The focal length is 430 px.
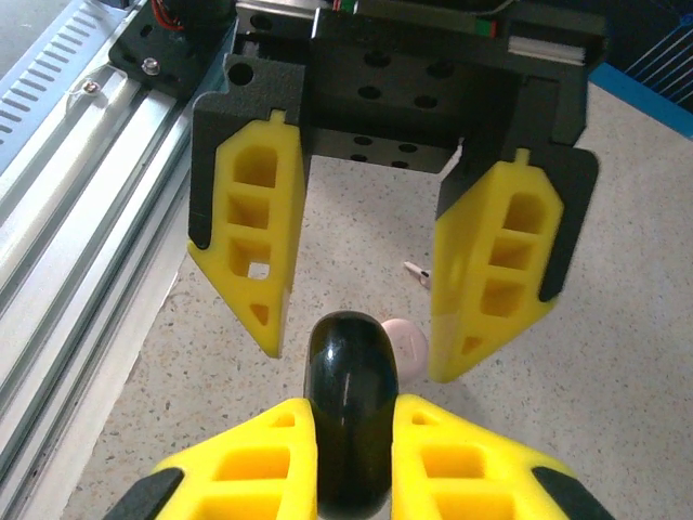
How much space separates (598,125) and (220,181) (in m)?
0.63

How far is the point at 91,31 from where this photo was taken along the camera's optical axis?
35.1 centimetres

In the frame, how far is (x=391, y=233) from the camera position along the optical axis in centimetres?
38.7

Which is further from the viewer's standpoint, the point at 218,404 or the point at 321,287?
the point at 321,287

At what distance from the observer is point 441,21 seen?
10.3cm

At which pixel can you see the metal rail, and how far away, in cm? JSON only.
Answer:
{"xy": [86, 217], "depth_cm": 29.8}

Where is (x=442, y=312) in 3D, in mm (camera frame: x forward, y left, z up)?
(126, -28, -14)

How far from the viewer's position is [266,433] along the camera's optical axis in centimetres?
7.4

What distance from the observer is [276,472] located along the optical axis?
0.07 metres

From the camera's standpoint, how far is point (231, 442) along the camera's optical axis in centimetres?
7.1

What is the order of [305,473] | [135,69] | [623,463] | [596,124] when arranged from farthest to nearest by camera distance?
1. [596,124]
2. [623,463]
3. [135,69]
4. [305,473]

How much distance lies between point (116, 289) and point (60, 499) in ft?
0.42

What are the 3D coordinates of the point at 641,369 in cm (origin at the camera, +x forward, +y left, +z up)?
(43.8, -30.7, -11.0)

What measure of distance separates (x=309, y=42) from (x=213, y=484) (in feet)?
0.33

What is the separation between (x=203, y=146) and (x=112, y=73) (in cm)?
31.6

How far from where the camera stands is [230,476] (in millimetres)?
69

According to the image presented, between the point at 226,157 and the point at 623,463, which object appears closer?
the point at 226,157

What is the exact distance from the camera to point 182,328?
29.4 centimetres
